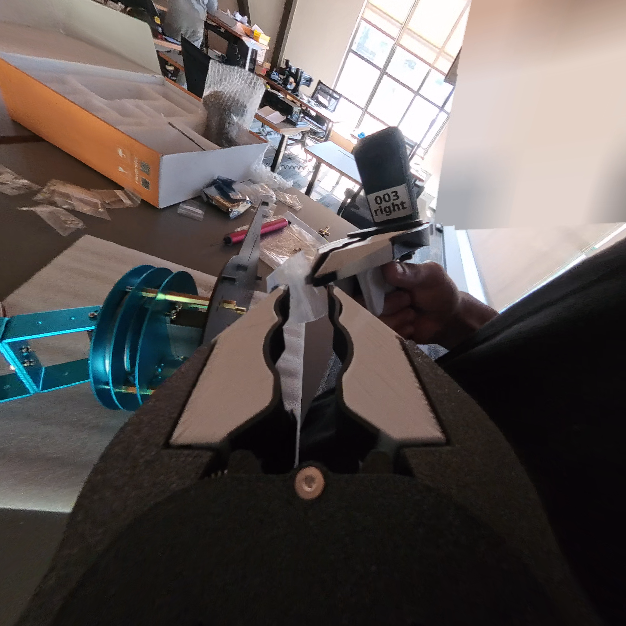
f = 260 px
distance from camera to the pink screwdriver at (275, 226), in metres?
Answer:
Looks like 0.531 m.
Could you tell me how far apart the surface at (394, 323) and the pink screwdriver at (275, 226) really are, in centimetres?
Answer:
Straight line: 36.7 cm.
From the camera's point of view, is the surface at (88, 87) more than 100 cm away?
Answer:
No
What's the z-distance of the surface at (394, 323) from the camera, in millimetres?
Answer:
Its depth is about 256 mm.
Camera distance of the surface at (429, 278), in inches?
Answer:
About 9.6 in.
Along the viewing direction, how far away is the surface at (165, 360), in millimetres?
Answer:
Roughly 215 mm.
